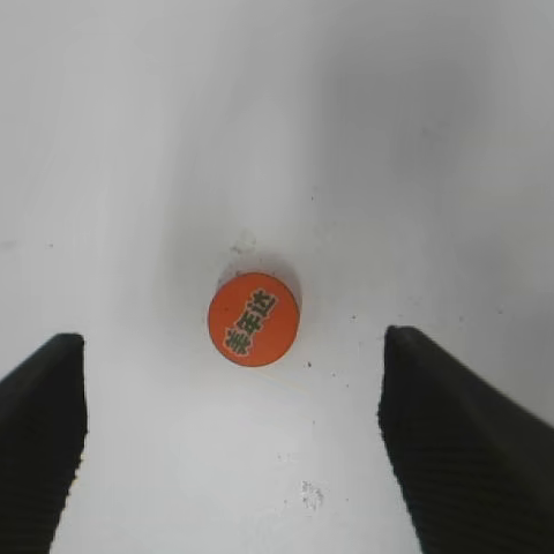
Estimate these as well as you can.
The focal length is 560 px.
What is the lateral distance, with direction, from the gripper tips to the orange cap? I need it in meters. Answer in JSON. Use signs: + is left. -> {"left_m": -0.006}
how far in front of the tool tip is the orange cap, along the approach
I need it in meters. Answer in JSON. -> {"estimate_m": 0.042}
